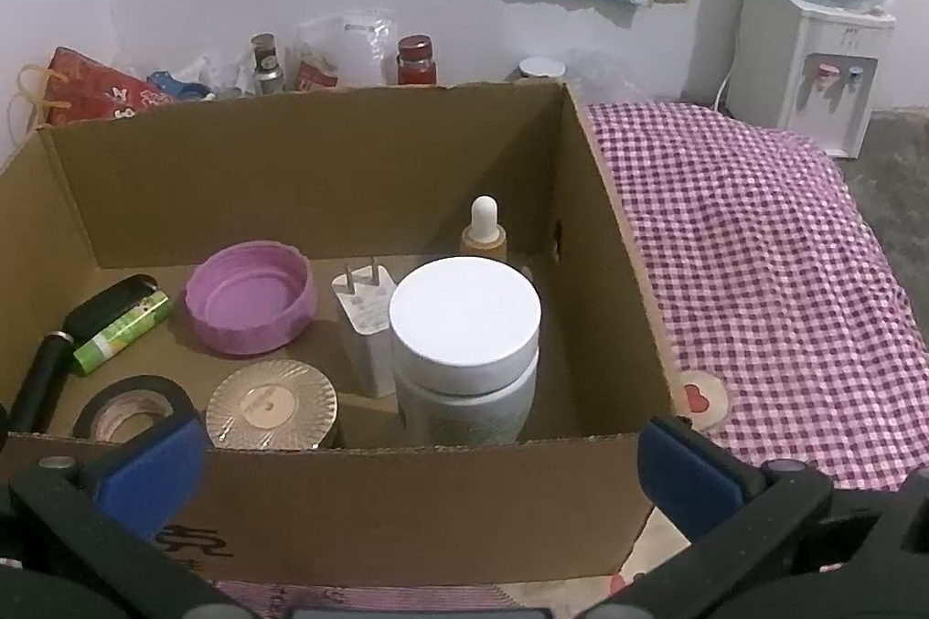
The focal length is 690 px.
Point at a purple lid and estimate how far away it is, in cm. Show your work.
Pixel: (250, 297)
Opposite edges: (189, 319), (313, 278)
Apparent span = √((313 − 189)² + (319 − 278)²) = 131 px
Actual span ≈ 7.4 cm
Depth = focal length × actual span ÷ apparent span = 690 × 7.4 ÷ 131 = 39.0 cm
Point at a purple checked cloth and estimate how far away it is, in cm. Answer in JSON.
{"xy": [776, 288], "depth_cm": 36.9}
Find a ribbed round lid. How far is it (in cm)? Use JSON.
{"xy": [271, 407], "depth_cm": 30.2}
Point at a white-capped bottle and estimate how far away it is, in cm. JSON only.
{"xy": [467, 352], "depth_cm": 22.3}
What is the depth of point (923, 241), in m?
1.125
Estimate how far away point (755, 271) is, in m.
0.380
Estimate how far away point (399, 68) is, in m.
1.414
